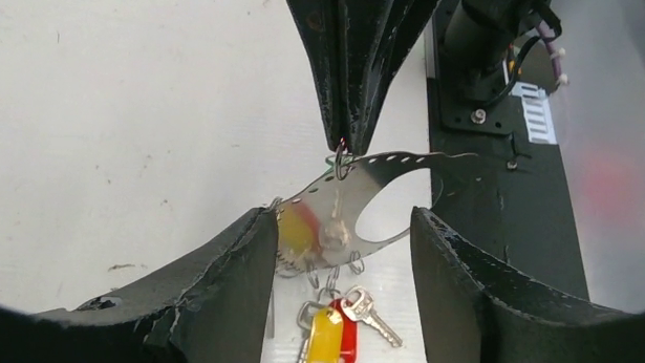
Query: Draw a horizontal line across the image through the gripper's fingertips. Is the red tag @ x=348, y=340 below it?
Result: yes
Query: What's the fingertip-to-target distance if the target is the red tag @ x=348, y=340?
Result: roughly 205 millimeters
